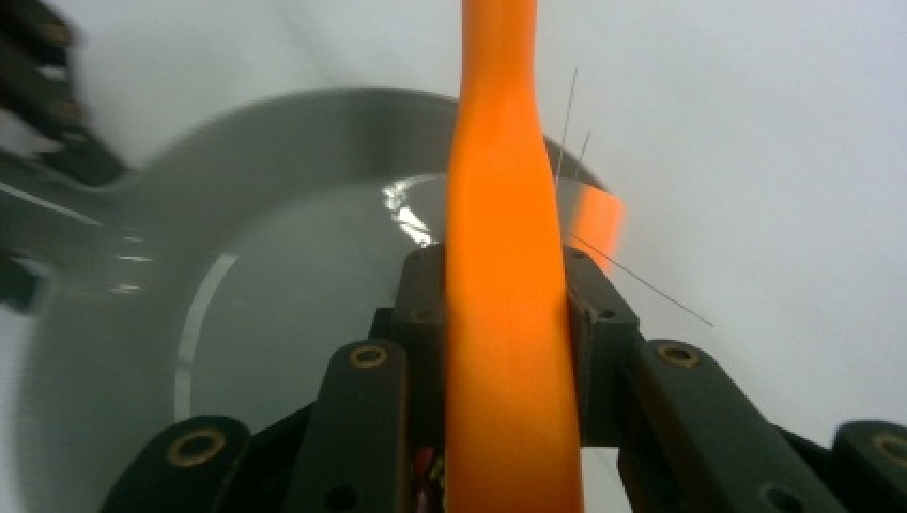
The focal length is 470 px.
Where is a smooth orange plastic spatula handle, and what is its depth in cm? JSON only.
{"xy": [512, 396], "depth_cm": 7.6}
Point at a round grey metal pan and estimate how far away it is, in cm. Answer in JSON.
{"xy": [225, 263], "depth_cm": 17.6}
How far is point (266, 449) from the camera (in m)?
0.063
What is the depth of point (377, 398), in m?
0.062
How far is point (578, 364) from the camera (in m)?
0.079
